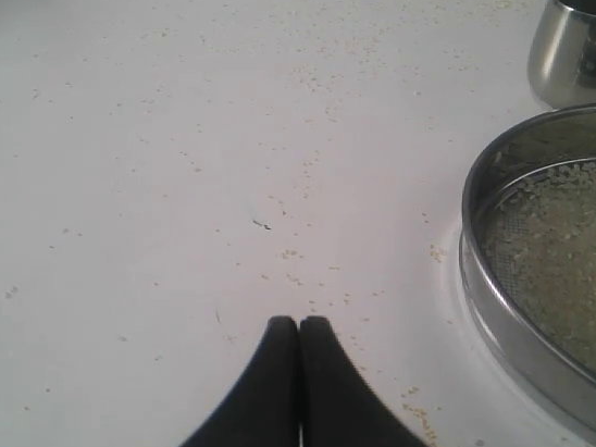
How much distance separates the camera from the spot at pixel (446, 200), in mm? 334 millimetres.
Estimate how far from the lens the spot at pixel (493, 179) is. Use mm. 309 millimetres.
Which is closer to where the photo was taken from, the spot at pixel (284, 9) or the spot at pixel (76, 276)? The spot at pixel (76, 276).
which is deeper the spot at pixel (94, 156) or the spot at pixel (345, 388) The spot at pixel (94, 156).
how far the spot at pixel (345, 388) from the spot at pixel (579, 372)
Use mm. 151 millimetres.
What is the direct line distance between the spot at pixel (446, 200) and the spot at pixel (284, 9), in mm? 305 millimetres.
